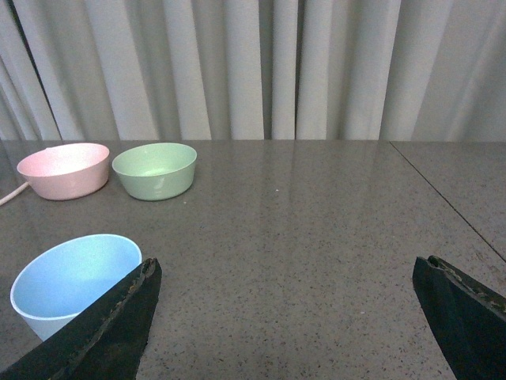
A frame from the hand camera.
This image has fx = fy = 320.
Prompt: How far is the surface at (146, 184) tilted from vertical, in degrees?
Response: 15°.

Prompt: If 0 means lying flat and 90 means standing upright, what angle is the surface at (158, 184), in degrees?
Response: 73°.

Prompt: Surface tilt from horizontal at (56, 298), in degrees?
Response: 76°.

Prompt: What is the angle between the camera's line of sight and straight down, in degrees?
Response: 61°.

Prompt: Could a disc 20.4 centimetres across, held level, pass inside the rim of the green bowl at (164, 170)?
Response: No.

